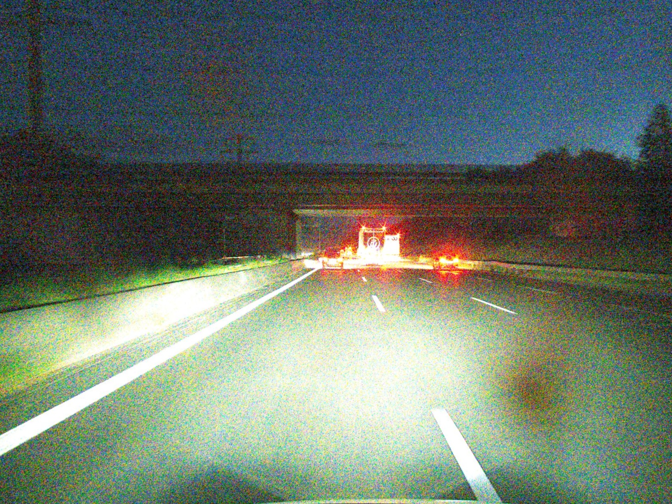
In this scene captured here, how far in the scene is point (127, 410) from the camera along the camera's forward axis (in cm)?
690

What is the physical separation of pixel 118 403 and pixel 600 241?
48.7 m

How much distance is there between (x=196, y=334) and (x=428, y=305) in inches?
345

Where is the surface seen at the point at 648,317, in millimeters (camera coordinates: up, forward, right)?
(-1538, 16451, 7678)

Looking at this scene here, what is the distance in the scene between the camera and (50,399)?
7.48 metres

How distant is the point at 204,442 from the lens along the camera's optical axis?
5675mm

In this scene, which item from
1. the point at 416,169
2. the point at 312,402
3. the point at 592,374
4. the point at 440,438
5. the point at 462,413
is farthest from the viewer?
the point at 416,169

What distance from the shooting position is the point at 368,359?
9988 millimetres

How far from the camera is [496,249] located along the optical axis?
254 feet

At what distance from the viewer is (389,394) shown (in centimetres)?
754

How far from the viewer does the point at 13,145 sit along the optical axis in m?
71.7

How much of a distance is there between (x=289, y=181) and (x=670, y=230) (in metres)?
25.0

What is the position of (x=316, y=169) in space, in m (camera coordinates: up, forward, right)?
(5.56, 48.10, -1.40)

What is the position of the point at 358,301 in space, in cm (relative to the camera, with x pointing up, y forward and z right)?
(-149, 2144, 70)

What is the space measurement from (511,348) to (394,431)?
576 centimetres

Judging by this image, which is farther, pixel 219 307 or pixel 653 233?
pixel 653 233

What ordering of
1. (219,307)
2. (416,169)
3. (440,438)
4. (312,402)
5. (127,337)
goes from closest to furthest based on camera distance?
(440,438) → (312,402) → (127,337) → (219,307) → (416,169)

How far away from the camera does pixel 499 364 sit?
951 cm

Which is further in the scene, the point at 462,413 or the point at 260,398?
the point at 260,398

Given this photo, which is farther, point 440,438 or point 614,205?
point 614,205

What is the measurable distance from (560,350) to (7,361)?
7994 mm

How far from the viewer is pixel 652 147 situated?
7455cm

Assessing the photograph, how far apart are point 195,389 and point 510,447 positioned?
3.85 m
